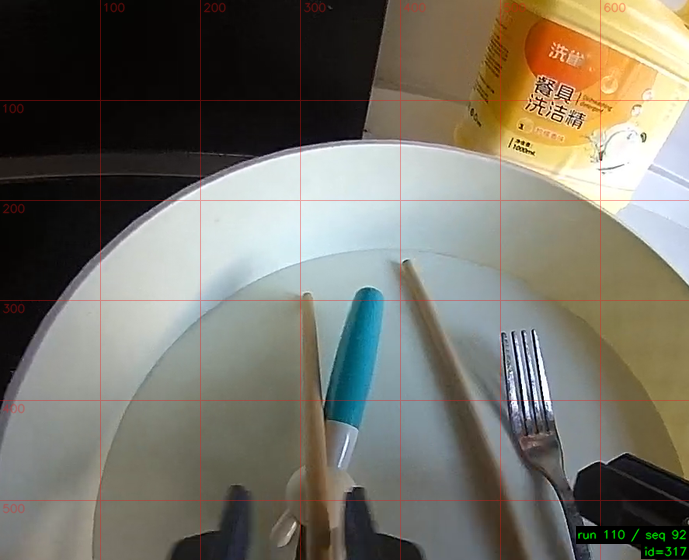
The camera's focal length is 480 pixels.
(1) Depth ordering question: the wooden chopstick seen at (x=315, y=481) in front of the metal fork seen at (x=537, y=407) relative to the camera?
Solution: yes
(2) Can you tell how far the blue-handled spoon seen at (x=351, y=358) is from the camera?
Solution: 0.160 metres
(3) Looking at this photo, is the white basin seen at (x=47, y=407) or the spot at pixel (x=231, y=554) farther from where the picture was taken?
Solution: the white basin seen at (x=47, y=407)
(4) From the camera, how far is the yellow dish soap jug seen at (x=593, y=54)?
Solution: 0.217 metres
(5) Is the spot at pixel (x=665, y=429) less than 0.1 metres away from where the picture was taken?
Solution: no
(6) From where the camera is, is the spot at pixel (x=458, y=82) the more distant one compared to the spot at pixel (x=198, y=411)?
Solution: yes
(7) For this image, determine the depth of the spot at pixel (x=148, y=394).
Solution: 0.163 metres
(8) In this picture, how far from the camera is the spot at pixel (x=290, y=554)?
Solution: 0.134 metres
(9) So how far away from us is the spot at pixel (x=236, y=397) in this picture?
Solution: 0.169 metres
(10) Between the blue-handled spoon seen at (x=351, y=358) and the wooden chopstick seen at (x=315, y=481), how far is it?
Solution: 0.045 metres
